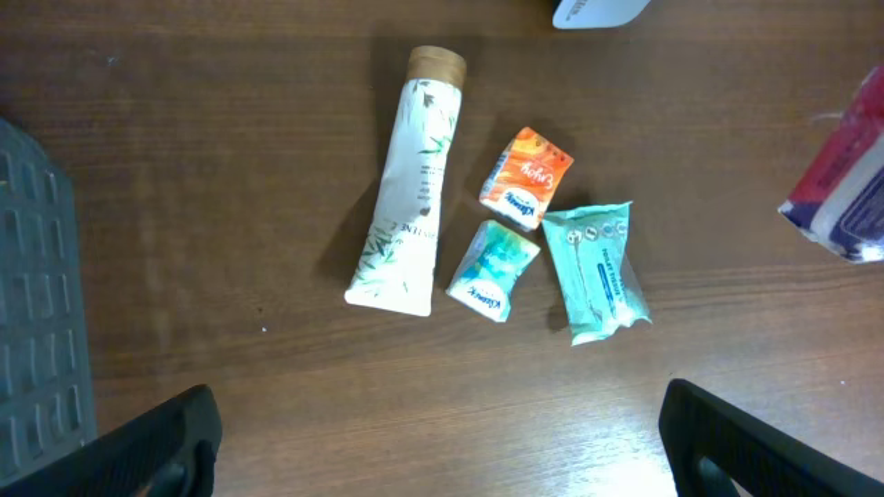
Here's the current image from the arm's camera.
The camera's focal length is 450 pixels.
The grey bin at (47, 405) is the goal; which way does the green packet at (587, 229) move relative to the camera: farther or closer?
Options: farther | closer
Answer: closer
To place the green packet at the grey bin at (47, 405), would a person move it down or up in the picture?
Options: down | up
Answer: down
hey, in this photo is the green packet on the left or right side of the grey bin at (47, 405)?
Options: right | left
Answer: right
